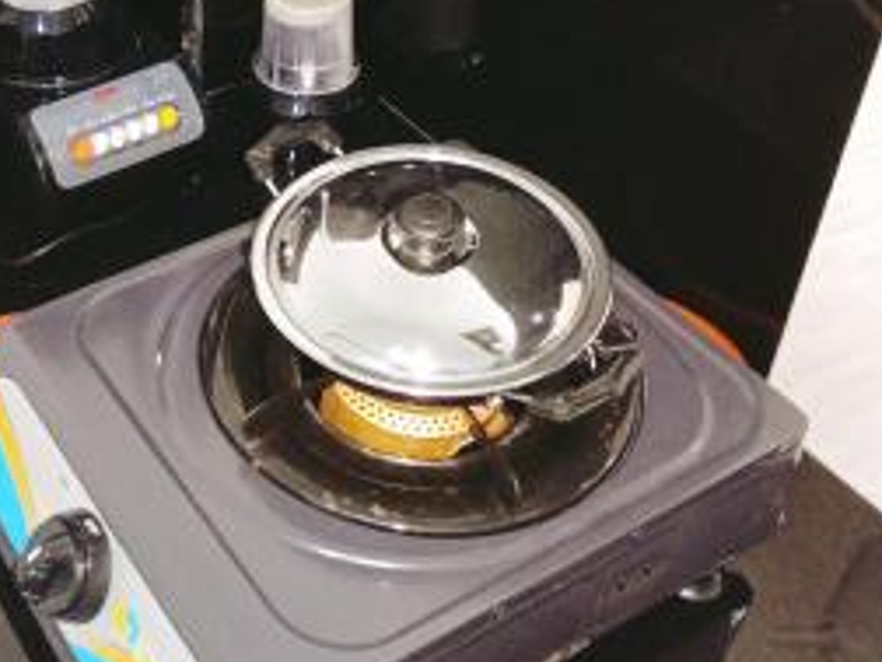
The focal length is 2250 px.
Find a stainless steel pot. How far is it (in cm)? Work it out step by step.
Position in the image: (435, 274)
Opposite edges: (253, 243), (610, 302)
Apparent size = sqrt((610 - 253)^2 + (302 - 243)^2) = 362 px
Actual size: about 16.1 cm
Depth = focal length * actual size / apparent size = 2250 * 16.1 / 362 = 100.1 cm
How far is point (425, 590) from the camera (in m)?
0.958
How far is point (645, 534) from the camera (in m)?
0.986
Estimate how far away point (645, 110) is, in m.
1.165
